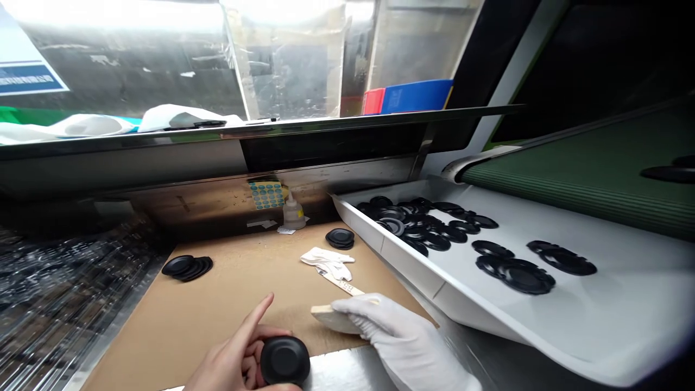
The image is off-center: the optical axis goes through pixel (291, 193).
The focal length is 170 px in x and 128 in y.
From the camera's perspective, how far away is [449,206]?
1.806ft

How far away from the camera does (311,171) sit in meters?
0.491

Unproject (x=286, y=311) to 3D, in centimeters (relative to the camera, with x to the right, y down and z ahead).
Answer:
(-0.9, 27.1, 29.7)

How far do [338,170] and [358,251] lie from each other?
0.293 meters

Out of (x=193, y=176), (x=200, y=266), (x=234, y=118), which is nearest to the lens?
(x=234, y=118)

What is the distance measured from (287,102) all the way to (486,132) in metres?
0.737

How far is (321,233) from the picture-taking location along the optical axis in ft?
1.599

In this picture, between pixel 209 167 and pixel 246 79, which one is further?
pixel 209 167

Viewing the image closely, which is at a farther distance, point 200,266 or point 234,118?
point 200,266

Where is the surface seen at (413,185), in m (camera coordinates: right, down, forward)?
(0.435, -0.041, 0.607)

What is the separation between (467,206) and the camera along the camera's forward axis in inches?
20.57

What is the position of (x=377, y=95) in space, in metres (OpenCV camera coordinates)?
(0.170, -0.259, 0.338)

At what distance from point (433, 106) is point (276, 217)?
52.2 cm

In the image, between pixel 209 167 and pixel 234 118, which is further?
pixel 209 167

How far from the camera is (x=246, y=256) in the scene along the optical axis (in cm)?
42.8

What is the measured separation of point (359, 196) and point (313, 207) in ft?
0.549

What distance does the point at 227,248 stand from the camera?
0.464 metres

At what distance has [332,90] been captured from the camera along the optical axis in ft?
1.245

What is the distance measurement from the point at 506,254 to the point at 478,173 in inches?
9.56

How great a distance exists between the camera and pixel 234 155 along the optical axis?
0.459 meters

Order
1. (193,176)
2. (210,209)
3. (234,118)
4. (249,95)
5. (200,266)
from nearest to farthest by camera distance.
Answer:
(234,118) < (249,95) < (200,266) < (193,176) < (210,209)

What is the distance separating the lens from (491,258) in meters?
0.347

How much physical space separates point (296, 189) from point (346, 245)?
244mm
